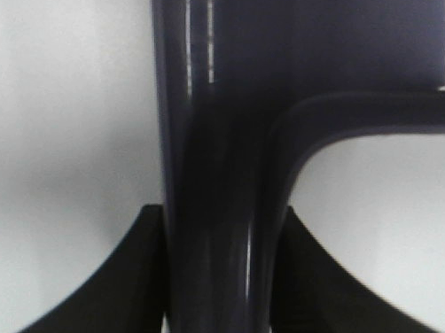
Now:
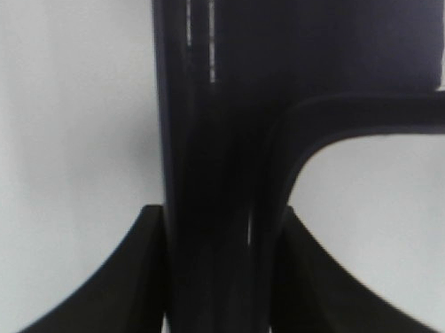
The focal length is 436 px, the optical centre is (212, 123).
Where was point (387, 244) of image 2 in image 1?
[420, 255]
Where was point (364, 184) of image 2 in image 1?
[399, 182]
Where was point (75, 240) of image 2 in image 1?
[16, 250]
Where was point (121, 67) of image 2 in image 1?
[70, 18]
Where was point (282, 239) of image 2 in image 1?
on the gripper
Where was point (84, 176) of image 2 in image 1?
[24, 169]
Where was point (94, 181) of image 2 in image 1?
[38, 176]
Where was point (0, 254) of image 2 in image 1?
out of view
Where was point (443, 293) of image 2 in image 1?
out of view
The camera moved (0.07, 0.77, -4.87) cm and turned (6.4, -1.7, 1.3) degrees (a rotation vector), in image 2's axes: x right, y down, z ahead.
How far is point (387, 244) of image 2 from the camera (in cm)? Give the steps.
Match in image 1: (420, 255)
Lens distortion: small
Corrected for the turn = (420, 255) rotated by (-6.4, 1.7, -1.3) degrees = (449, 308)
Disparity in y = 308 - 244 = 64 px
Pixels from centre = 308 - 123 = 185 px
Depth = (focal length * move down - pixels from centre * move ahead) / disparity = (436 * 0.77 - 185 * (-4.87)) / 64 = (335.72 - (-900.95)) / 64 = 1236.67 / 64 = 19.3 cm
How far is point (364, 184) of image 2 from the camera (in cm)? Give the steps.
Match in image 1: (399, 182)
Lens distortion: small
Corrected for the turn = (399, 182) rotated by (-6.4, 1.7, -1.3) degrees = (421, 229)
Disparity in x = 421 - 364 = 57 px
Pixels from centre = 421 - 212 = 209 px
Depth = (focal length * move right - pixels from centre * move ahead) / disparity = (436 * 0.07 - 209 * (-4.87)) / 57 = (30.52 - (-1017.83)) / 57 = 1048.35 / 57 = 18.4 cm
